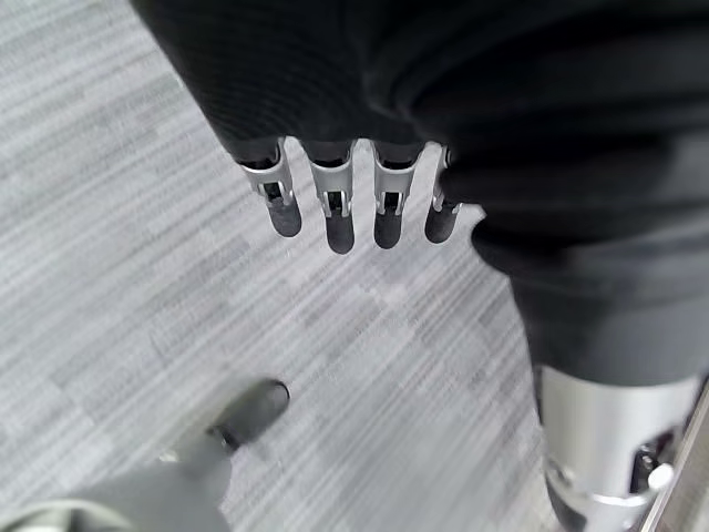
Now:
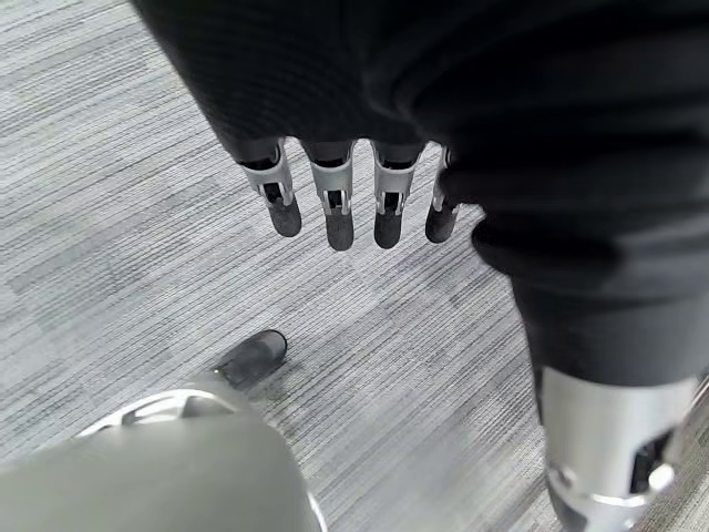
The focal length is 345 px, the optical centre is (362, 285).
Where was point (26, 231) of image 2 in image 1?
[62, 320]
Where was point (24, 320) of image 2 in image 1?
[76, 413]
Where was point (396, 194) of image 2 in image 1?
on the gripper
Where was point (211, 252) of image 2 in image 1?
[251, 311]
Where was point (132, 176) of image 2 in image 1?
[163, 248]
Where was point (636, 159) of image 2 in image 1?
on the gripper
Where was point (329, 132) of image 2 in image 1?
on the gripper
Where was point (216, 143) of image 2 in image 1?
[239, 203]
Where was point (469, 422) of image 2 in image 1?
[516, 436]
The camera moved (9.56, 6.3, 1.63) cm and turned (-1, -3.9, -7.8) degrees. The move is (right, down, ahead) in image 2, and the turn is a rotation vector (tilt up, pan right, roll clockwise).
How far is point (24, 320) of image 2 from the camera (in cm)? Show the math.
In image 1: (76, 413)
Lens distortion: small
Corrected for the turn = (76, 413) rotated by (1, 3.9, 7.8) degrees = (102, 364)
Shift in x = 102 − 24 = 78 px
Pixels from centre = 102 − 362 = -260 px
Depth = (focal length × move right − pixels from centre × move ahead) / shift = (345 × 9.56 − (-260) × 1.63) / 78 = (3298.2 − (-423.8)) / 78 = 3722 / 78 = 47.7 cm
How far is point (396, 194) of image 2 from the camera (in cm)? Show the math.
In image 1: it moves with the camera, so can't triangulate
Estimated depth ≈ 15.6 cm
